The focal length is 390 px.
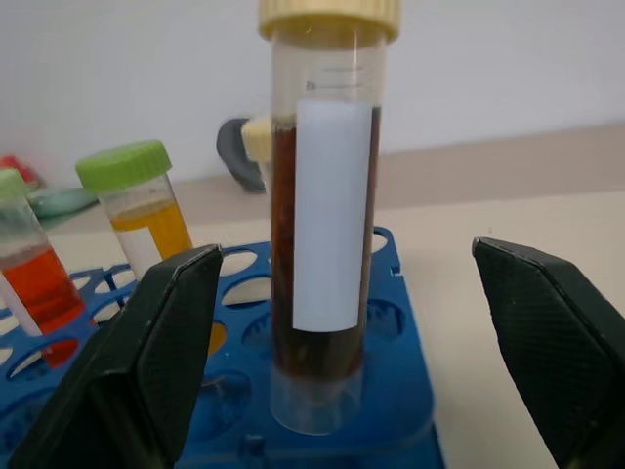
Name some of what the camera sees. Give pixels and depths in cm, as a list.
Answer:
- dark tube (327, 243): 9.4 cm

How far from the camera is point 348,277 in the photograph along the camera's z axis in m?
0.10

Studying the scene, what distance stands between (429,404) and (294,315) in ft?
0.14

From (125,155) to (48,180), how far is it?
2.390 ft

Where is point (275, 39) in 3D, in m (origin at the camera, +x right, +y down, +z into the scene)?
(-0.007, -0.043, 0.086)

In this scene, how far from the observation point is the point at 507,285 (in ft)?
0.27

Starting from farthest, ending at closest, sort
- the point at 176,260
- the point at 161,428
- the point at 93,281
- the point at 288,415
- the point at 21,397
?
the point at 93,281, the point at 21,397, the point at 288,415, the point at 176,260, the point at 161,428

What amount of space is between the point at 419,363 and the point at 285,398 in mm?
41

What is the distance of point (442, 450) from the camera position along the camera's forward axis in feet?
0.38

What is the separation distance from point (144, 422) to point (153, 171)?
0.12 metres

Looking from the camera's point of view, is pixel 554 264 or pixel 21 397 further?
pixel 21 397

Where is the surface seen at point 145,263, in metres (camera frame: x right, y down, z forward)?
(-0.070, 0.014, 0.165)

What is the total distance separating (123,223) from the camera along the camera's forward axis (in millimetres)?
158

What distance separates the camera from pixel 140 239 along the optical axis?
162 millimetres

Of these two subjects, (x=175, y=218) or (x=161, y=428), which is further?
(x=175, y=218)

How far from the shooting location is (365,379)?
0.11 meters

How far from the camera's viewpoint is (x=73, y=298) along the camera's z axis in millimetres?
192

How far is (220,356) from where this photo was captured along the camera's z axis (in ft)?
0.47
